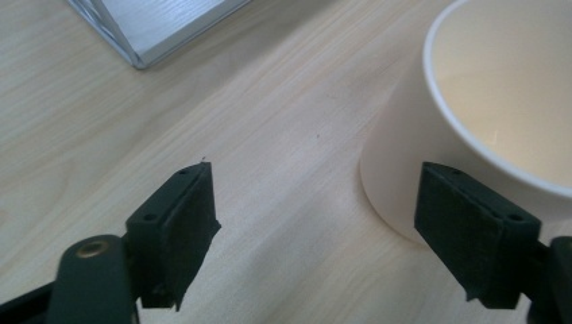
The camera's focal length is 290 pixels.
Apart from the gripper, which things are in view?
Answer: A white cup, a silver-grey object and a wood-grain surface.
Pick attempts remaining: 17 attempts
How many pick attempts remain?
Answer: 17 attempts
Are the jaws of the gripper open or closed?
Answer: The jaws of the gripper are open.
Quick one: depth of the mug located at (484, 100)?
Answer: approx. 6.1 inches
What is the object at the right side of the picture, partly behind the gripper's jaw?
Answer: It is a white cup or mug.
